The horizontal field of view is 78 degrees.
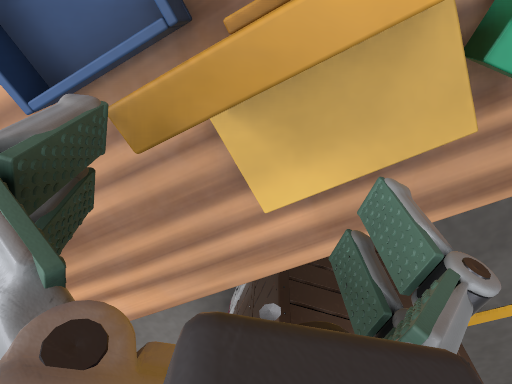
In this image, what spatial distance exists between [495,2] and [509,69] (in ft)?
0.17

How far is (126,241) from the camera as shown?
37.9 centimetres

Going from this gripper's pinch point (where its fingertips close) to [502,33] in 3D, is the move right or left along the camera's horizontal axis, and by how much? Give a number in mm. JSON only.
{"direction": "right", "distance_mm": 179}

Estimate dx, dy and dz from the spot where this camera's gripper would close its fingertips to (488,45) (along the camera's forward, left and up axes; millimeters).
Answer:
(92, -176, 105)

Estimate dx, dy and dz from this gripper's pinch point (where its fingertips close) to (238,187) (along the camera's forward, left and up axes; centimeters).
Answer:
(19.8, 0.9, 0.5)

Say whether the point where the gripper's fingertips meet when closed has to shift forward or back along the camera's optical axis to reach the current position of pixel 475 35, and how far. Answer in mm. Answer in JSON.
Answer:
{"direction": "forward", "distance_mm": 110}

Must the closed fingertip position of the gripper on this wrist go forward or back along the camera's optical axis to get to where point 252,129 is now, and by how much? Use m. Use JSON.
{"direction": "forward", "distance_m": 0.113}

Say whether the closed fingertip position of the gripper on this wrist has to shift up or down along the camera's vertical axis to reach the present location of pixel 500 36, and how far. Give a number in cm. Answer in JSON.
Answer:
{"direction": "up", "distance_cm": 10.8}

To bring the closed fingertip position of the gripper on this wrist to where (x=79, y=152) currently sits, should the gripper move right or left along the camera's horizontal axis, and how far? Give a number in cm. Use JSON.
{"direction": "left", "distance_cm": 4.6}

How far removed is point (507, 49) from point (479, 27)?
0.110 ft

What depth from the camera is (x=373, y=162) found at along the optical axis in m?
0.26

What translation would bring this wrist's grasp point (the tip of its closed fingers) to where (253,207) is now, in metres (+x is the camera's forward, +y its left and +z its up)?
(0.209, -0.007, -0.017)

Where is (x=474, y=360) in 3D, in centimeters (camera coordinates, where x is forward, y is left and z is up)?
(167.9, -115.3, -88.9)

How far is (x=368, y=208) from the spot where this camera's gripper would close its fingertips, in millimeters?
58

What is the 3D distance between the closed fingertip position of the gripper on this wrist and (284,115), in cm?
12.5

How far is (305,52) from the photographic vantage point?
0.363 ft

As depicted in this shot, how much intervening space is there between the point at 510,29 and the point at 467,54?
0.104 ft

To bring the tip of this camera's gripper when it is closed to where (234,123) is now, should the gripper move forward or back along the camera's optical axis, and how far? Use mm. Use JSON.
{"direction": "forward", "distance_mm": 111}

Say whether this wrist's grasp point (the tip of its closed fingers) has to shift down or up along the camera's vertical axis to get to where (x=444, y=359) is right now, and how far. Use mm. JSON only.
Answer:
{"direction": "down", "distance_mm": 17}

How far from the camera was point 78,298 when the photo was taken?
43.6cm
